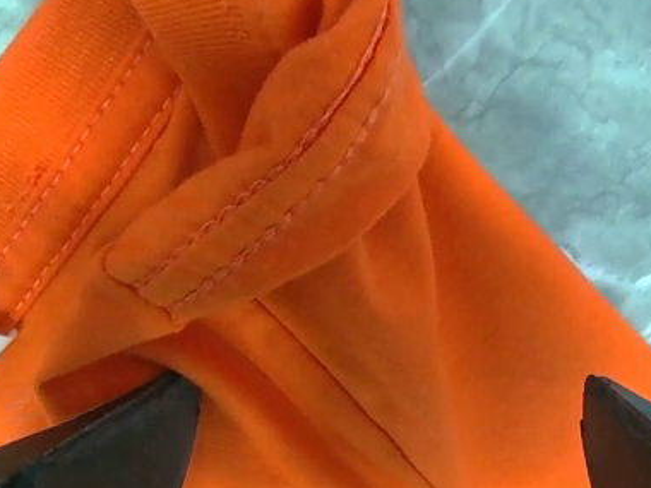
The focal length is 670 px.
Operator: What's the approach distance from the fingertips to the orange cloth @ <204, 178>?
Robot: 0.009 meters from the fingertips.
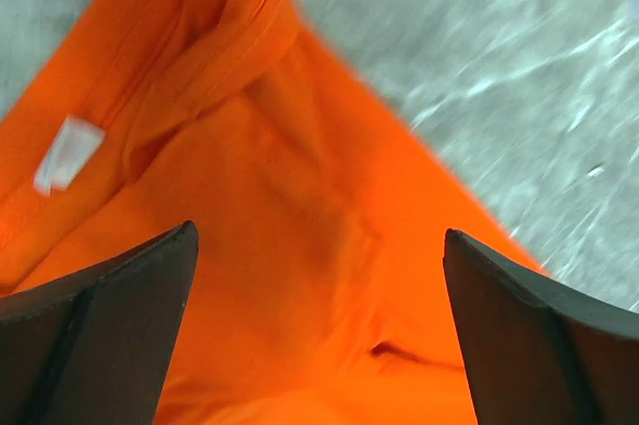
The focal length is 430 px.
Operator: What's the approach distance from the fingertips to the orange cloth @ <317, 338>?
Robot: 0.005 meters from the fingertips.
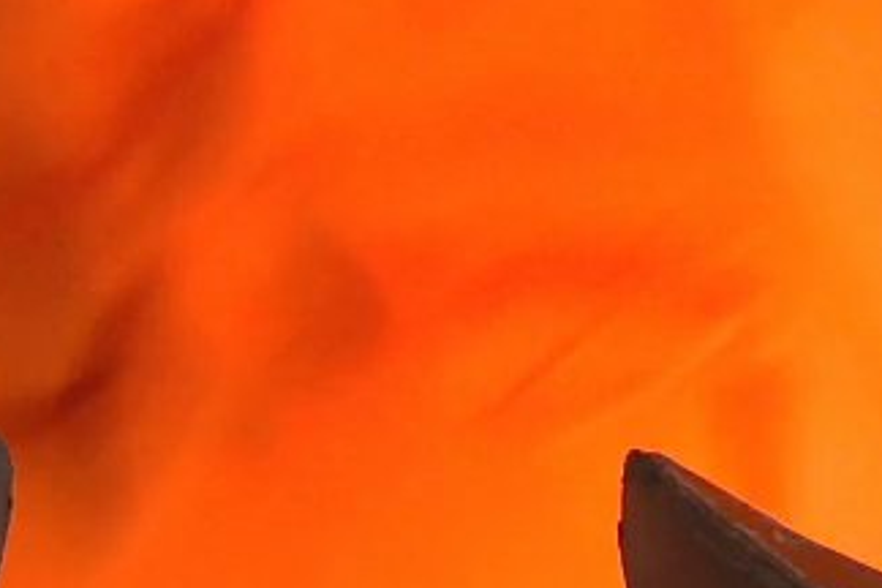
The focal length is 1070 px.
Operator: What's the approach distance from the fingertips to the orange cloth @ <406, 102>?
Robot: 0.107 meters from the fingertips.
